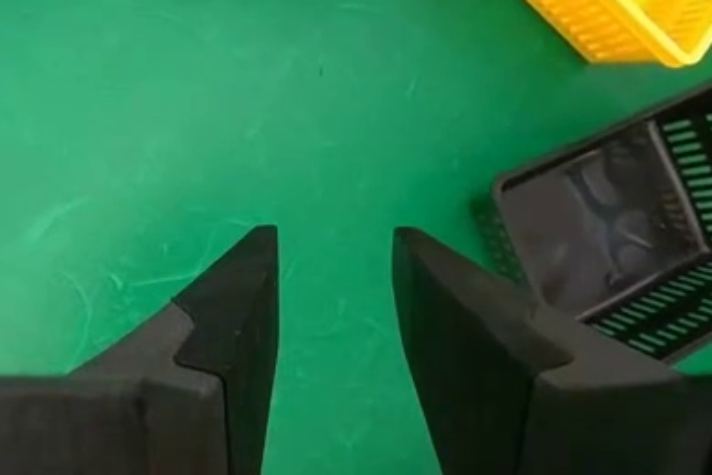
[INFO] fingertips to the black basket seen at x=652, y=212 along approach axis: 21.4 cm
